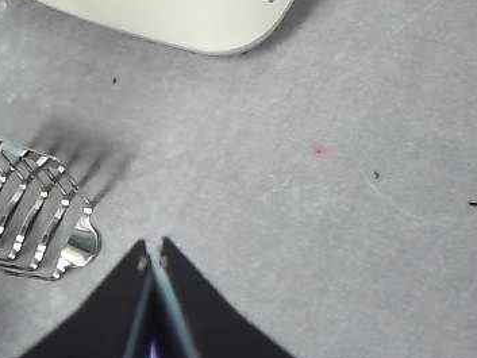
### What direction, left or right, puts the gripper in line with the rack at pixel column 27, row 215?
left

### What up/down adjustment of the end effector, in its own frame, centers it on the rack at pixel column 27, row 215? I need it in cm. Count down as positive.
13.2

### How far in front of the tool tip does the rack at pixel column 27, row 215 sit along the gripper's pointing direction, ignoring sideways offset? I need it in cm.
27.2

